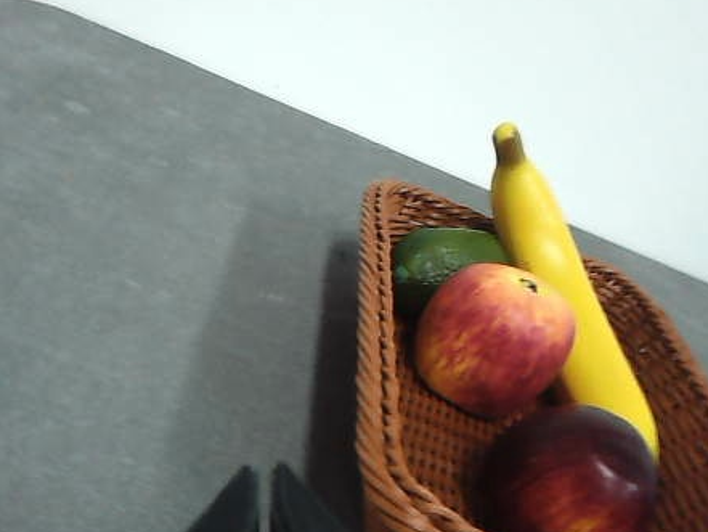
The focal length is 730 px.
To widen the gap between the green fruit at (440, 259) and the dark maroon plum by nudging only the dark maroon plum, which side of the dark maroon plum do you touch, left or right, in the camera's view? left
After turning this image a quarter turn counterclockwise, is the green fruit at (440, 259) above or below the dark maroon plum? below
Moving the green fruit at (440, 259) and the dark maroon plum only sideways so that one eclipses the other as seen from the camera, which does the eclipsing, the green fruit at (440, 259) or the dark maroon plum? the dark maroon plum
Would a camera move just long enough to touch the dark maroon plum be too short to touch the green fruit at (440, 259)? yes
